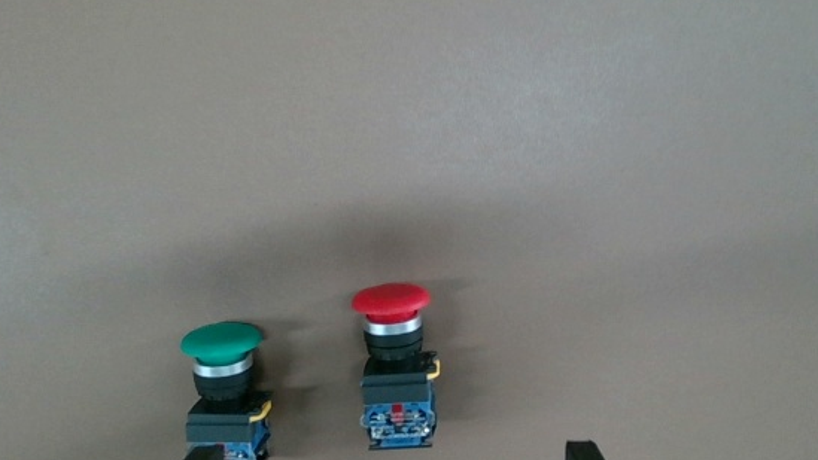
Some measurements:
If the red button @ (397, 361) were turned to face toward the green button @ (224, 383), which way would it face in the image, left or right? left
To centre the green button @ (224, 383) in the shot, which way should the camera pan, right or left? left
